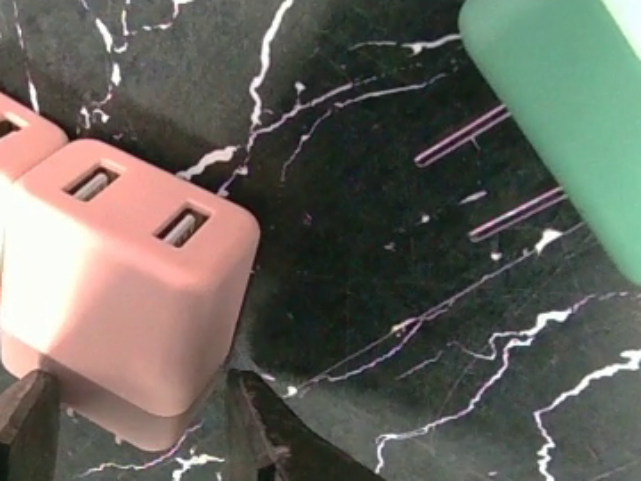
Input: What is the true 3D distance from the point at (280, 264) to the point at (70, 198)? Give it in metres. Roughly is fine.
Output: 0.04 metres.
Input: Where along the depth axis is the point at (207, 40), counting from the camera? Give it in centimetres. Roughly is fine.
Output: 13 centimetres.
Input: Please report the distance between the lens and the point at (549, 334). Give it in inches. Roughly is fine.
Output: 5 inches.
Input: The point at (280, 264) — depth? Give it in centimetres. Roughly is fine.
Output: 14 centimetres.
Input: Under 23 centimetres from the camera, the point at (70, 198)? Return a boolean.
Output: True
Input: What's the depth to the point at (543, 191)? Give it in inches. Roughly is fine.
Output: 5 inches.
